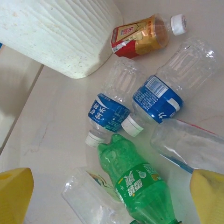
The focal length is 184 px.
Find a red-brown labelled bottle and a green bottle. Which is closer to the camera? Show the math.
Red-brown labelled bottle: at (145, 35), depth: about 30.4 cm
Green bottle: at (138, 181), depth: about 22.3 cm
Depths: 22.3 < 30.4
Closer to the camera: green bottle
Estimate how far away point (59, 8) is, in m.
0.31
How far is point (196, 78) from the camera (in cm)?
23.0
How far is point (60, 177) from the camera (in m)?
0.40
